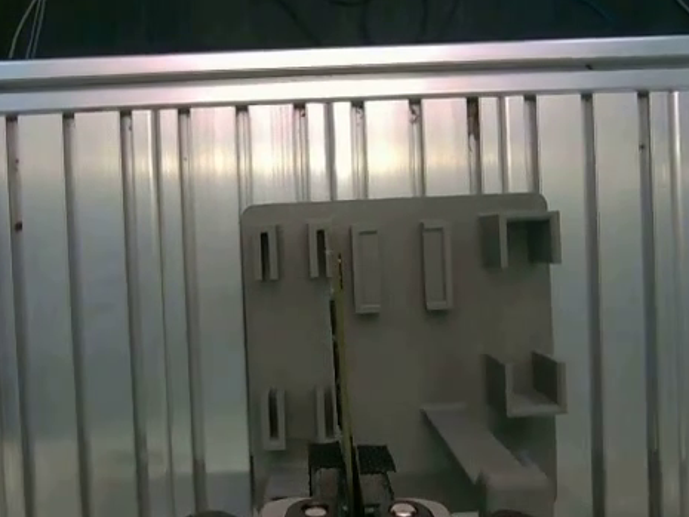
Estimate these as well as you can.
(1) So how far away from us is the flat grey plastic holder plate at (460, 326) in this picture?
Solution: 40.4 cm
(2) Looking at this photo, what's the depth of the spot at pixel (264, 445)?
Solution: 37.5 cm
(3) I need to know: is the spot at pixel (554, 390) over 60 cm from the camera? True or false?
Solution: False
(4) is the spot at pixel (97, 52) more distant from the lens than the spot at pixel (643, 126)
True or false?
Solution: True
(5) Let me know the depth of the spot at pixel (366, 237).
Solution: 38.9 cm
